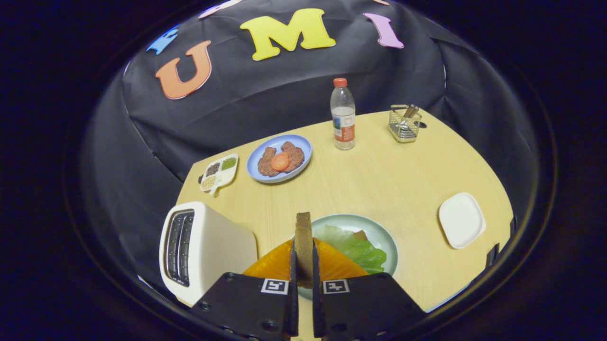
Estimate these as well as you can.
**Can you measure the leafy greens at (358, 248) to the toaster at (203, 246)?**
Approx. 22.5 cm

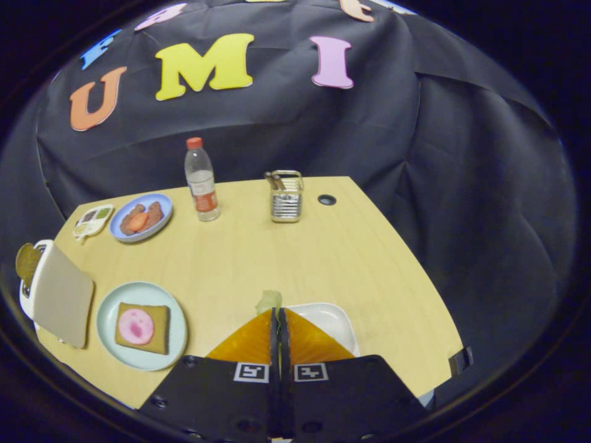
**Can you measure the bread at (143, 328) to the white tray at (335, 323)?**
Approx. 30.1 cm

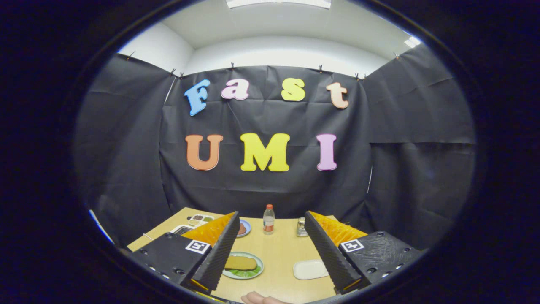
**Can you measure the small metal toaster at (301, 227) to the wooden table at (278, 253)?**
Approx. 22.3 cm

